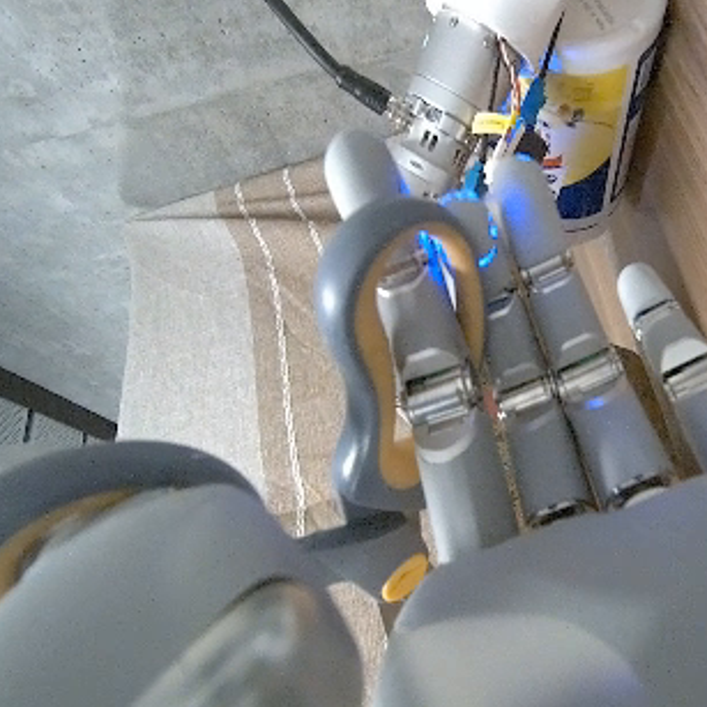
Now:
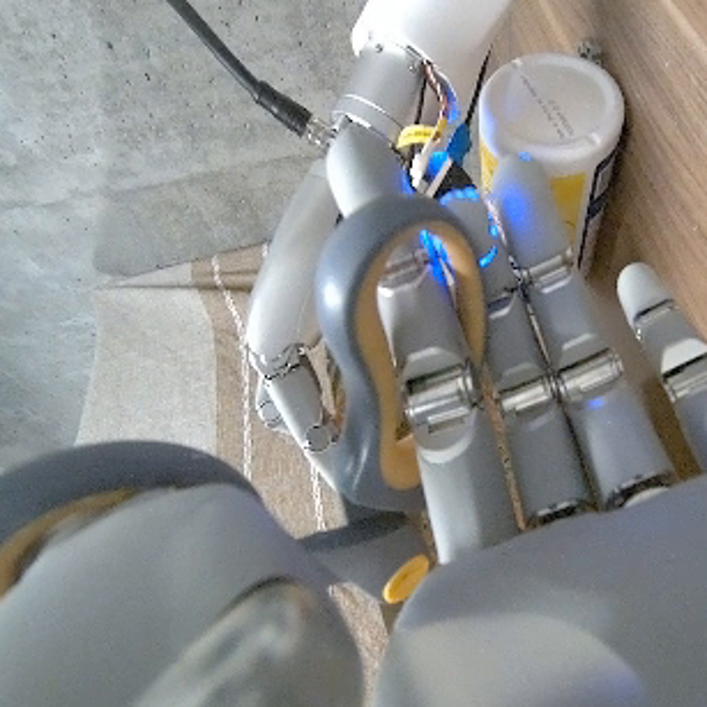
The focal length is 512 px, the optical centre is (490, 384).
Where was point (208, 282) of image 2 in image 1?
[233, 210]
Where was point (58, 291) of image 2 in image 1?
[90, 225]
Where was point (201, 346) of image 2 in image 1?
[232, 276]
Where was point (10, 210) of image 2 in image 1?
[35, 144]
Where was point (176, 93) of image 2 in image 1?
[185, 8]
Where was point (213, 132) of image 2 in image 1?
[225, 50]
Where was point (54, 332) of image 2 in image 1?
[90, 267]
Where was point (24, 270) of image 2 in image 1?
[55, 205]
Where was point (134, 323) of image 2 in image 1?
[166, 255]
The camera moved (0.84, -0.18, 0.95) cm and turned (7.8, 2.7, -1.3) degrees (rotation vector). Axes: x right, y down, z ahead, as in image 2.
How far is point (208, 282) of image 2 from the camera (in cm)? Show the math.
In image 1: (233, 210)
Lens distortion: small, but non-square pixels can throw off triangulation
Estimated depth ≈ 107.7 cm
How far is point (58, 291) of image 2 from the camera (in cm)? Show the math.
In image 1: (90, 225)
Lens distortion: small, but non-square pixels can throw off triangulation
Estimated depth ≈ 112.3 cm
